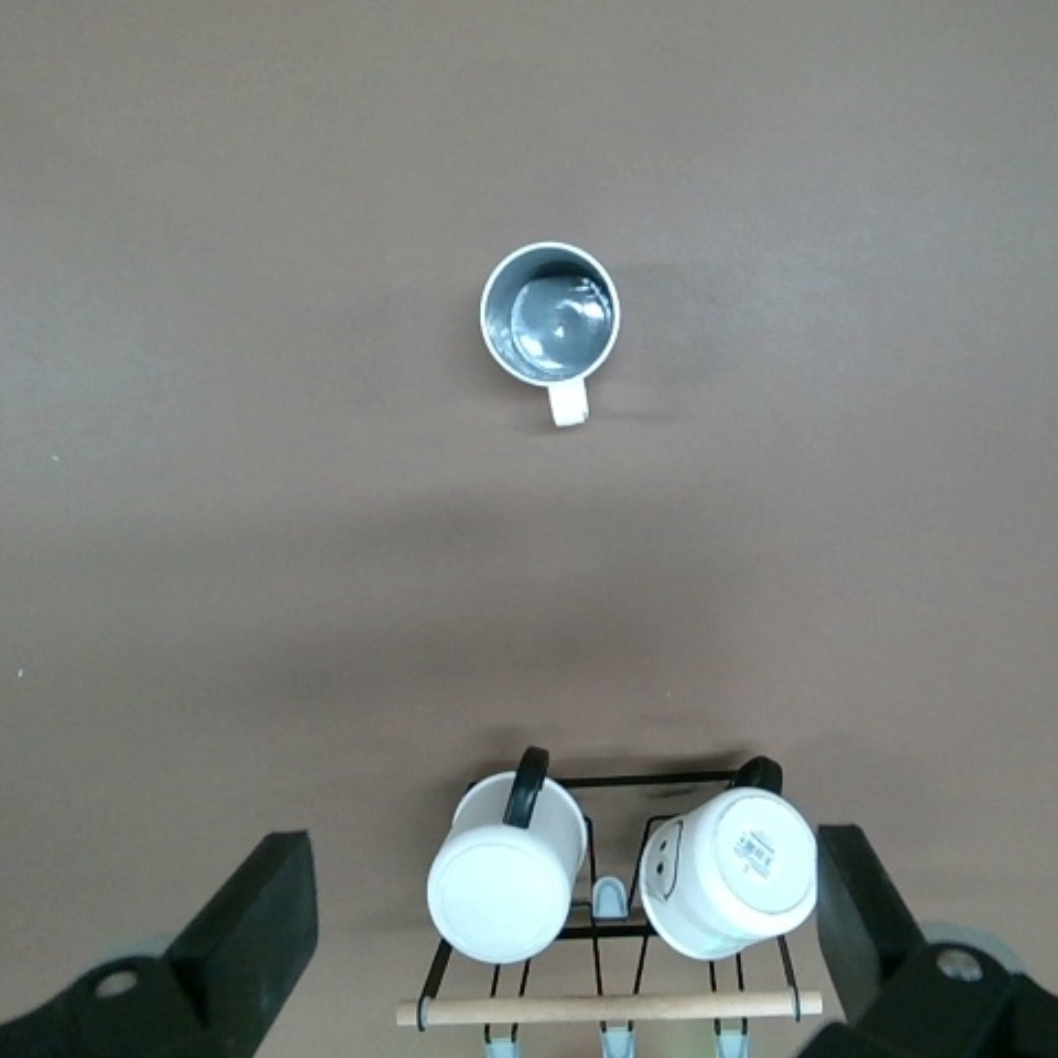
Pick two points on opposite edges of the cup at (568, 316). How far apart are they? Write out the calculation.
Actual span ≈ 8.9 cm
Edges: (510, 371), (609, 280)
Span in pixels = sqrt((609 - 510)^2 + (371 - 280)^2) = 134 px
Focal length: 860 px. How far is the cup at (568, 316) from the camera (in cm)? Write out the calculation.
Depth = focal length * actual span / span in pixels = 860 * 8.9 / 134 = 57.1 cm
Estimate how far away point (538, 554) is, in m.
0.624
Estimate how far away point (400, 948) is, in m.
0.688
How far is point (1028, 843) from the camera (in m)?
0.656
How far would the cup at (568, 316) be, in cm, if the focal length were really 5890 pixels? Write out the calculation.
Depth = focal length * actual span / span in pixels = 5890 * 8.9 / 134 = 391.2 cm
